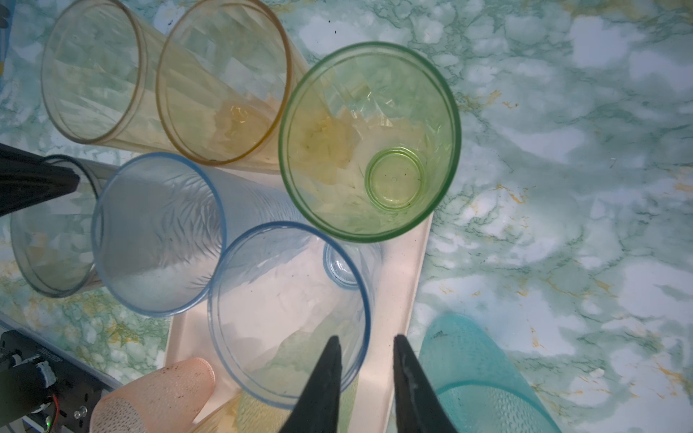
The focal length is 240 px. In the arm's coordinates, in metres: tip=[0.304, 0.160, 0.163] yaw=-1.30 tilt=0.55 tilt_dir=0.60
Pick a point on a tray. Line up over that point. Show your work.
Tray: at (405, 248)
Where the gripper would land: (366, 335)
Error right in the image ≈ 0.015 m
Error up in the image ≈ 0.024 m
Image right, in the arm's axes = (cos(yaw), sin(yaw)) = (cos(-1.30), sin(-1.30)) = (0.267, -0.964)
Image up, in the arm's axes = (-sin(yaw), cos(yaw)) = (0.964, 0.267)
Move = error right × image right + error up × image up = 0.015 × (0.267, -0.964) + 0.024 × (0.964, 0.267) = (0.027, -0.008) m
Target = tip + move = (0.304, 0.160) + (0.027, -0.008) = (0.331, 0.152) m
Length of the move = √(0.027² + (-0.008)²) = 0.028 m
Lined up before the move (within 0.02 m)? 0.028 ≥ 0.02, so no
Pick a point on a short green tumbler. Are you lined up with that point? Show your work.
Short green tumbler: at (381, 169)
Where the gripper would land: (366, 335)
Error right in the image ≈ -0.009 m, ignoring height (the point only appears right of the landing spot because of the viewpoint)
Error up in the image ≈ 0.099 m
Image right, in the arm's axes = (cos(yaw), sin(yaw)) = (cos(-1.30), sin(-1.30)) = (0.267, -0.964)
Image up, in the arm's axes = (-sin(yaw), cos(yaw)) = (0.964, 0.267)
Move = error right × image right + error up × image up = -0.009 × (0.267, -0.964) + 0.099 × (0.964, 0.267) = (0.093, 0.035) m
Target = tip + move = (0.304, 0.160) + (0.093, 0.035) = (0.397, 0.195) m
Length of the move = √(0.093² + 0.035²) = 0.099 m
Lined up (within 0.02 m)? 0.099 ≥ 0.02, so no
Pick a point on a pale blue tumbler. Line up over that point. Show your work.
Pale blue tumbler: at (487, 397)
Where the gripper would land: (366, 335)
Error right in the image ≈ 0.057 m
Error up in the image ≈ -0.035 m
Image right, in the arm's axes = (cos(yaw), sin(yaw)) = (cos(-1.30), sin(-1.30)) = (0.267, -0.964)
Image up, in the arm's axes = (-sin(yaw), cos(yaw)) = (0.964, 0.267)
Move = error right × image right + error up × image up = 0.057 × (0.267, -0.964) + (-0.035) × (0.964, 0.267) = (-0.019, -0.064) m
Target = tip + move = (0.304, 0.160) + (-0.019, -0.064) = (0.285, 0.096) m
Length of the move = √((-0.019)² + (-0.064)²) = 0.067 m
Lined up before the move (within 0.02 m)? 0.067 ≥ 0.02, so no
